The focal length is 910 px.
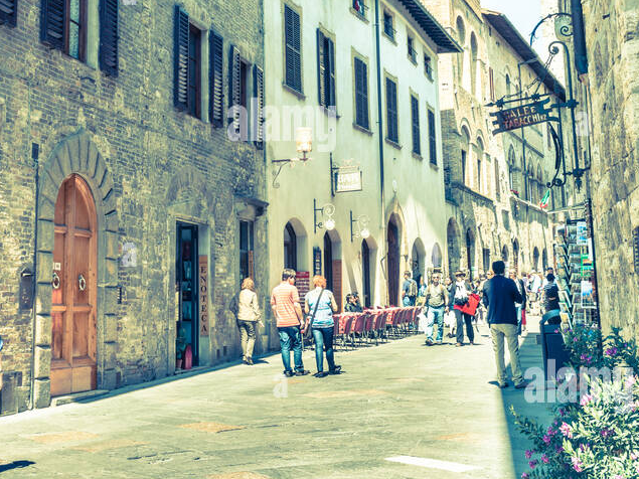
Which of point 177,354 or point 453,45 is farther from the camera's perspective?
point 453,45

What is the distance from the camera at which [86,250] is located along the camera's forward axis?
38.0ft

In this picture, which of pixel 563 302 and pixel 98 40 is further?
pixel 563 302

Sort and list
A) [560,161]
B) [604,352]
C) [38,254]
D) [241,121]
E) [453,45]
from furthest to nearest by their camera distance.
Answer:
[453,45], [241,121], [560,161], [38,254], [604,352]

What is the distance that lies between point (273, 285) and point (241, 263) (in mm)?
1421

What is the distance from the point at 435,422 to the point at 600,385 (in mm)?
4841

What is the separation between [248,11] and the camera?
17181mm

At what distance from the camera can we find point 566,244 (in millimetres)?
15427

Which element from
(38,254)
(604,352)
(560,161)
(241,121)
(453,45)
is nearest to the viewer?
(604,352)

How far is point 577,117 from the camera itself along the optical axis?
13.1 metres

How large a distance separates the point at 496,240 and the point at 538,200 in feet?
35.9

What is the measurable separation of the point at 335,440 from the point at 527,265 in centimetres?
3678

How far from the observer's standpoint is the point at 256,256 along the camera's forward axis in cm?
1735

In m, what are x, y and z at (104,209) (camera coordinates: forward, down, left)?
(11.76, -0.39, 2.80)

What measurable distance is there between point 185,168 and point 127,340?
318 centimetres

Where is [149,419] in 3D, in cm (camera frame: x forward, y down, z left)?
(946, 183, 175)

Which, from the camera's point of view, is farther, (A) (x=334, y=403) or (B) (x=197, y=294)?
(B) (x=197, y=294)

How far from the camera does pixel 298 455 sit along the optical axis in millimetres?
7269

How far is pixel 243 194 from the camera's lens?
16768mm

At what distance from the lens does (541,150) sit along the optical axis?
47400 millimetres

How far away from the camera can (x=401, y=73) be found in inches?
1084

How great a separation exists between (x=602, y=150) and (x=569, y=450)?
3.72 m

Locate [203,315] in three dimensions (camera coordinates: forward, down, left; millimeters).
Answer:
(15232, 1252, 1931)
